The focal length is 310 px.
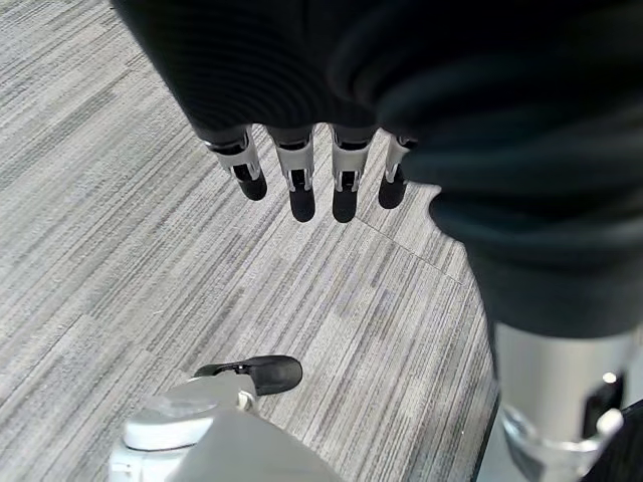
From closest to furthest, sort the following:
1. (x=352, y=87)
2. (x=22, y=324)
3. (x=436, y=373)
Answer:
(x=352, y=87) → (x=22, y=324) → (x=436, y=373)

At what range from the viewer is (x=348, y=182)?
0.600 feet

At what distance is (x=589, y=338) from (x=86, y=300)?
62.0 centimetres

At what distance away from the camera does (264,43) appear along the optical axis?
65 mm

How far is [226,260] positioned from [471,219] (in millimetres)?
531

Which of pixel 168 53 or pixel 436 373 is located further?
pixel 436 373

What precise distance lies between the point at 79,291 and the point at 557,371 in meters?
0.622

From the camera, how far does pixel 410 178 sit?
3.01 inches

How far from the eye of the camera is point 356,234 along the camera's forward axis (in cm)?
62.3

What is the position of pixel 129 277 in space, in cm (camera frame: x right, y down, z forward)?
(-33.0, 3.1, 52.3)

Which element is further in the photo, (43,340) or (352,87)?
(43,340)

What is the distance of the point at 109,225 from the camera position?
1.753ft

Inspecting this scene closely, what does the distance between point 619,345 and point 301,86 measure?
0.095 metres

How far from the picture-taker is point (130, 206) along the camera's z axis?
1.798 feet

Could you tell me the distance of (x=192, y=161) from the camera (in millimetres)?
585

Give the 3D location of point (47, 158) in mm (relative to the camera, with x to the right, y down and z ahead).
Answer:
(-478, -172, 535)

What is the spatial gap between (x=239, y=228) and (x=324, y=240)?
0.517ft

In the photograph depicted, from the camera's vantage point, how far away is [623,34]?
0.150 ft

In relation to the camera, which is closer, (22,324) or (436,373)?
(22,324)

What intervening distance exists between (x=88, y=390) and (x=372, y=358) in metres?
0.454

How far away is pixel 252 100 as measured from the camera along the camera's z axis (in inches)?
3.20

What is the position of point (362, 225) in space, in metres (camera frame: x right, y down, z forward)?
(0.068, -0.067, 0.631)

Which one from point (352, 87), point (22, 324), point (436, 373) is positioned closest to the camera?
point (352, 87)
